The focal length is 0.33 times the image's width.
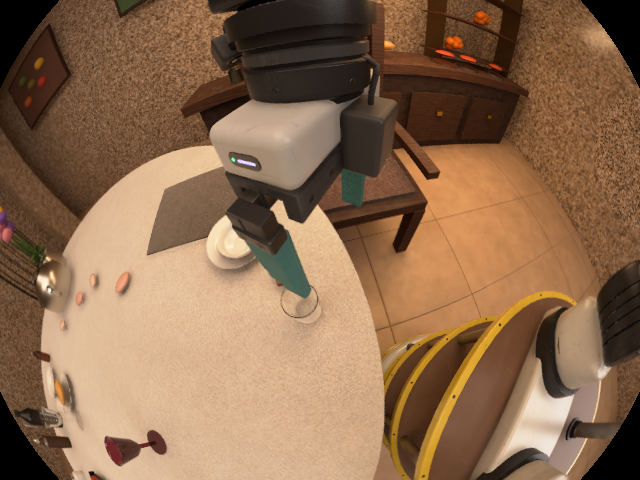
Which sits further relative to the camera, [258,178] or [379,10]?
[379,10]

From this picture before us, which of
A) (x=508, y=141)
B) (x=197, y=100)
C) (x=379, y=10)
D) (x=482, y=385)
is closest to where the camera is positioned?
(x=482, y=385)

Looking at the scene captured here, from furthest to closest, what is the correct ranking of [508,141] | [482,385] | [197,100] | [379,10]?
[508,141]
[197,100]
[379,10]
[482,385]

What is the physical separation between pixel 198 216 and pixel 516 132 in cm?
346.5

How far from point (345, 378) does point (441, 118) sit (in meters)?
2.078

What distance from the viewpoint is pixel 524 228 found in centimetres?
126.9

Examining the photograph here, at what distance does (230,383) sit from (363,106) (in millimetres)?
513

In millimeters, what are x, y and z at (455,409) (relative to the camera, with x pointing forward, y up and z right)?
(202, -255, 204)

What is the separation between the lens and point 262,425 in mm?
312

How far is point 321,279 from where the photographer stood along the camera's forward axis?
0.470 meters

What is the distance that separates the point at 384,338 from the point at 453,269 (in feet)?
2.111

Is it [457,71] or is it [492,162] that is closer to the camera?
[457,71]

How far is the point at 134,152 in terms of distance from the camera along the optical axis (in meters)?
1.996

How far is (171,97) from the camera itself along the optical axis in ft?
5.412

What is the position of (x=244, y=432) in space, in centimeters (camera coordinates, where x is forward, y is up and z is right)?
(30.2, -40.9, -16.0)

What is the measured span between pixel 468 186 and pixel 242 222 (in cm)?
204.0

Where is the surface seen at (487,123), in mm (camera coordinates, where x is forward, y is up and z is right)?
(1545, 1249, 1796)

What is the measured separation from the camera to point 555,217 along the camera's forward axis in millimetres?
1267

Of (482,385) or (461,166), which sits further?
(461,166)

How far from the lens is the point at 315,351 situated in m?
0.391

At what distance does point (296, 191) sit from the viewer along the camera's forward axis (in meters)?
0.086

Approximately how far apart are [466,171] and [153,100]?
3495mm

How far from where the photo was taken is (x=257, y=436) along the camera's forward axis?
0.976ft
